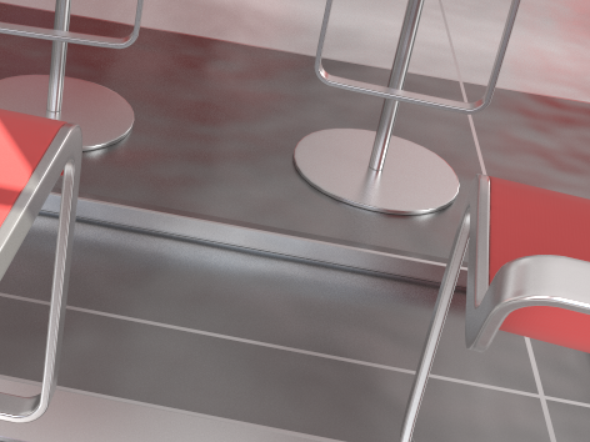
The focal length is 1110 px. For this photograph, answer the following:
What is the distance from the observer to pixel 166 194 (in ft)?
8.36

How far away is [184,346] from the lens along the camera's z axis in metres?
2.09

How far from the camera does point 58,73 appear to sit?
2.72 m

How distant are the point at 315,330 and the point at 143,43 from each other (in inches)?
55.0

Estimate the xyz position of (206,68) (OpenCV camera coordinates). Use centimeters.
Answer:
(-26, -45, 321)

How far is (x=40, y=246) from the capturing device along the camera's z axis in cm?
227

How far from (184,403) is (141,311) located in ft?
0.87

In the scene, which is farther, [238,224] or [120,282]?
[238,224]

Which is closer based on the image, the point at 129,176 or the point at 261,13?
the point at 129,176

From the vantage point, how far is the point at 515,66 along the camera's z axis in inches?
143

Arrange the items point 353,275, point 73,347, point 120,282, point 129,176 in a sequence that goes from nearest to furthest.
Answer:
point 73,347 < point 120,282 < point 353,275 < point 129,176

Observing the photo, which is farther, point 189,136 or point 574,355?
point 189,136

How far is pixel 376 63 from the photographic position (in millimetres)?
3468

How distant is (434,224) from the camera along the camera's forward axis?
8.74 feet

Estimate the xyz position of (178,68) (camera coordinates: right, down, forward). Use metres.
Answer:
(-0.34, -0.44, 3.17)

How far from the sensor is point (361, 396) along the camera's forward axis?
6.79 ft

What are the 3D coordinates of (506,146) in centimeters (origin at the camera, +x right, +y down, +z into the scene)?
(57, -21, 310)

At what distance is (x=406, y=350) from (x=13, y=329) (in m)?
0.76

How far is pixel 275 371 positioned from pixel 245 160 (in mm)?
808

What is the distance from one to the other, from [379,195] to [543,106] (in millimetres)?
911

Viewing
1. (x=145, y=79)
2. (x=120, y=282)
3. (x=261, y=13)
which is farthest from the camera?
(x=261, y=13)

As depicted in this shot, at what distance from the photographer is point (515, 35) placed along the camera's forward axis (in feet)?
12.8

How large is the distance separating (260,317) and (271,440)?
1.29 ft
